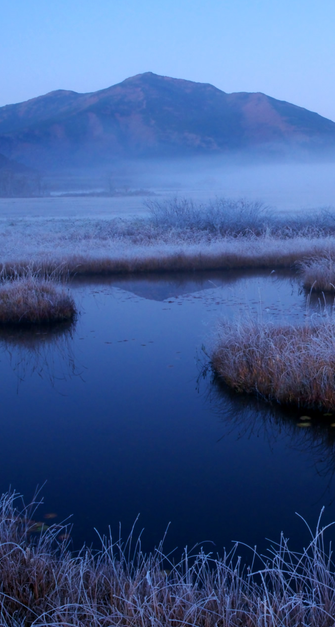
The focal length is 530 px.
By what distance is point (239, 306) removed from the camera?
35.2 feet

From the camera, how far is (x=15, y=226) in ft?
95.5

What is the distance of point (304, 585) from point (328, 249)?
13412mm

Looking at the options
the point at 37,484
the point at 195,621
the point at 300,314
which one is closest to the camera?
the point at 195,621

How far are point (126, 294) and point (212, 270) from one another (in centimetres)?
352

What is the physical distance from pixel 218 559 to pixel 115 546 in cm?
85

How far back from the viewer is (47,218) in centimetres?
3485

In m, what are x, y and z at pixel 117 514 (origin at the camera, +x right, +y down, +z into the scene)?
(-0.40, 1.58, 4.19)

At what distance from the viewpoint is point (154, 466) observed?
5.00 m

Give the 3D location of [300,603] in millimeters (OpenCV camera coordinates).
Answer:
(644, 1404, 2584)

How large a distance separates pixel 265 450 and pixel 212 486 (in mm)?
991

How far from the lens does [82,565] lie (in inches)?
118

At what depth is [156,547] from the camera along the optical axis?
378cm

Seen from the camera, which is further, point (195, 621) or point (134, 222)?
point (134, 222)

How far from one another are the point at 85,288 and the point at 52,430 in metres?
8.14

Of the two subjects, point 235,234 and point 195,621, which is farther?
point 235,234

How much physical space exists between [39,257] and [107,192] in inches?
2528

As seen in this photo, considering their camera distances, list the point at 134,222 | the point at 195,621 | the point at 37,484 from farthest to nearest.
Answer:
the point at 134,222, the point at 37,484, the point at 195,621

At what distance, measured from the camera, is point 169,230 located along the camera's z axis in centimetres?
2199

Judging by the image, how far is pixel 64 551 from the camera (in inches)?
147

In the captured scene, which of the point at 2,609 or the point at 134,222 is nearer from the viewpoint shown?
the point at 2,609

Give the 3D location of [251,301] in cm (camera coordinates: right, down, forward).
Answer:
(180, -25, 1121)

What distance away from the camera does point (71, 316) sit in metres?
10.8
